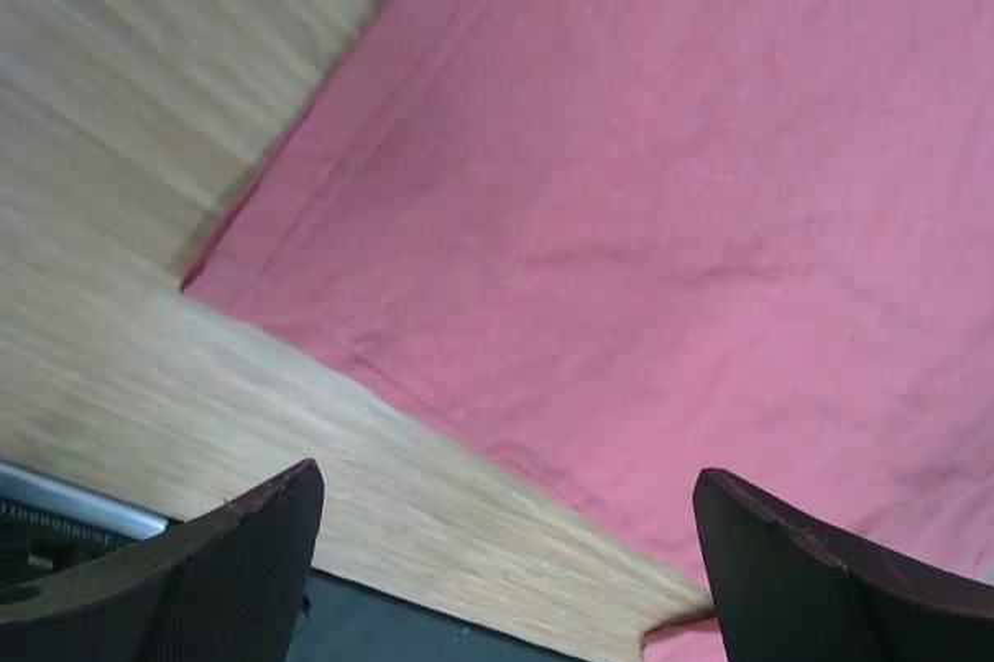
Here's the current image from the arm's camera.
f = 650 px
[INFO] remaining stroke from fingertips to the pink cloth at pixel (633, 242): 11.7 cm
[INFO] the pink cloth left/right from fingers: 4.4 cm right
